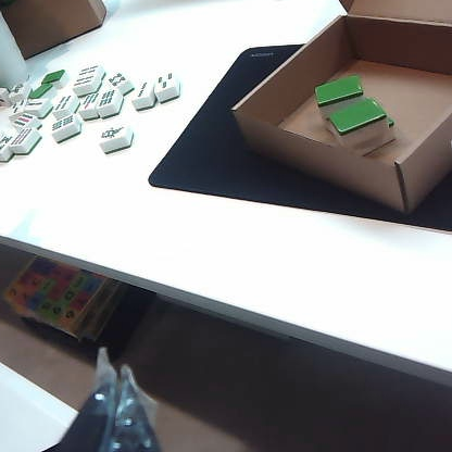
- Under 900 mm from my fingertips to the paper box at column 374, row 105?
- Yes.
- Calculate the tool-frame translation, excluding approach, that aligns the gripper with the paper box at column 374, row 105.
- 201 mm to the right, then 96 mm down.
